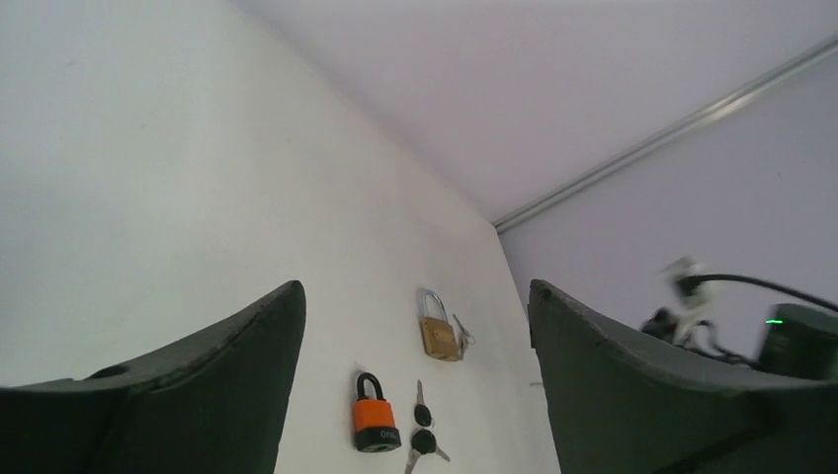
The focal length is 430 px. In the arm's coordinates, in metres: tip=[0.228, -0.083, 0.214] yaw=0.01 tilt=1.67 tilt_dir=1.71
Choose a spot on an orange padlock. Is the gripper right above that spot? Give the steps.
Orange padlock: pixel (374, 420)
Where the gripper would land: (123, 446)
Gap right in the picture ≈ 0.179 m
Gap up in the picture ≈ 0.076 m
Picture right, in the arm's axes = (cos(yaw), sin(yaw)) = (cos(0.01), sin(0.01)) = (1.000, 0.010)
Picture up, in the arm's axes = (-sin(yaw), cos(yaw)) = (-0.010, 1.000)
Move = gap right * picture right + gap up * picture up = 0.179 * (1.000, 0.010) + 0.076 * (-0.010, 1.000) = (0.178, 0.078) m
Target = tip + move = (0.228, -0.083) + (0.178, 0.078) = (0.406, -0.005) m
Distance to move = sqrt(0.178^2 + 0.078^2) = 0.194 m
Lined up (within 0.02 m)? 0.194 >= 0.02, so no
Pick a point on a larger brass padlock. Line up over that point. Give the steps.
Larger brass padlock: pixel (438, 331)
Where the gripper would land: (123, 446)
Gap right in the picture ≈ 0.290 m
Gap up in the picture ≈ 0.240 m
Picture right, in the arm's axes = (cos(yaw), sin(yaw)) = (cos(0.01), sin(0.01)) = (1.000, 0.010)
Picture up, in the arm's axes = (-sin(yaw), cos(yaw)) = (-0.010, 1.000)
Move = gap right * picture right + gap up * picture up = 0.290 * (1.000, 0.010) + 0.240 * (-0.010, 1.000) = (0.288, 0.243) m
Target = tip + move = (0.228, -0.083) + (0.288, 0.243) = (0.516, 0.160) m
Distance to move = sqrt(0.288^2 + 0.243^2) = 0.377 m
Already lined up (within 0.02 m)? 0.377 >= 0.02, so no
